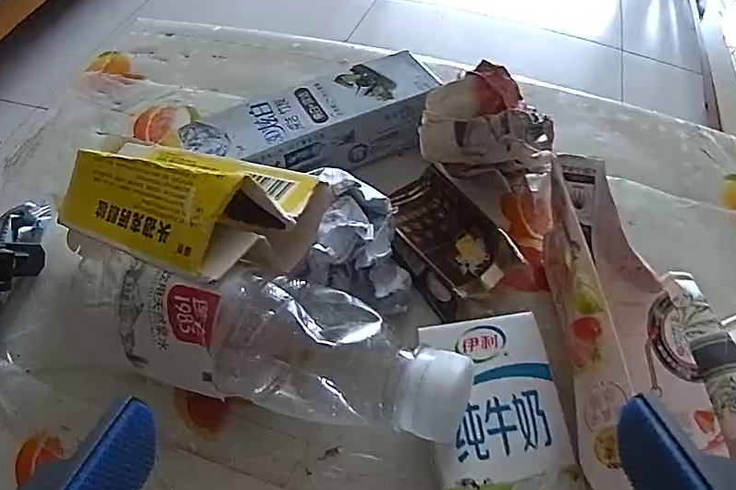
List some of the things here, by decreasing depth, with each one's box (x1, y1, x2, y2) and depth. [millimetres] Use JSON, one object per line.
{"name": "crumpled plastic wrapper", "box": [420, 61, 555, 175], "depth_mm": 276}
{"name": "crumpled plastic wrapper", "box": [293, 168, 411, 316], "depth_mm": 247}
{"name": "yellow cardboard box", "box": [59, 143, 332, 281], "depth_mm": 203}
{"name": "clear plastic bottle", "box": [210, 270, 473, 442], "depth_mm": 192}

